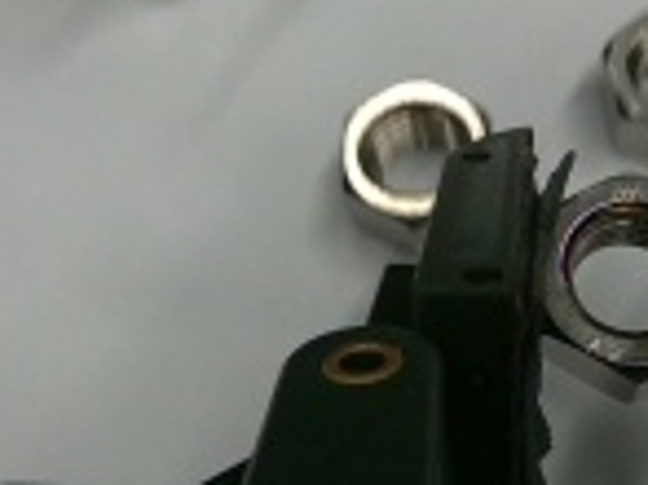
The surface at column 200, row 244 is how far from the camera? Answer in mm. -> 144 millimeters
The surface at column 575, row 346 is how far from the camera? Answer in mm. -> 89 millimeters
The surface at column 191, row 328 is how far from the camera? Answer in mm. -> 139 millimeters
The surface at column 368, row 266 is how far from the camera? Answer in mm. -> 137 millimeters
